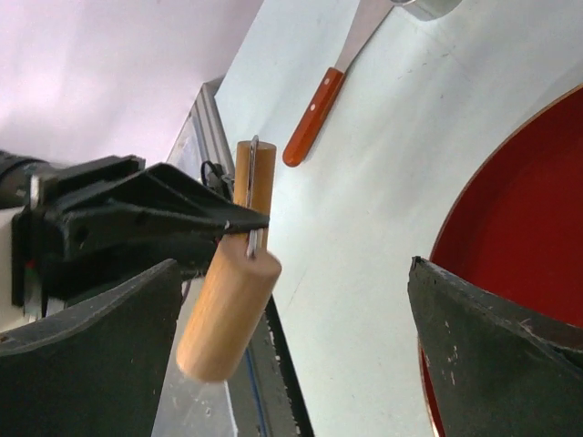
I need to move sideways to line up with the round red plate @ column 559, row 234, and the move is 155 millimeters right.
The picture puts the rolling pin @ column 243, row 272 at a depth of 159 millimeters.
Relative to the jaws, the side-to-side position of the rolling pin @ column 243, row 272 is 21 millimeters left.
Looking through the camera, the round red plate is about 228 millimeters away.
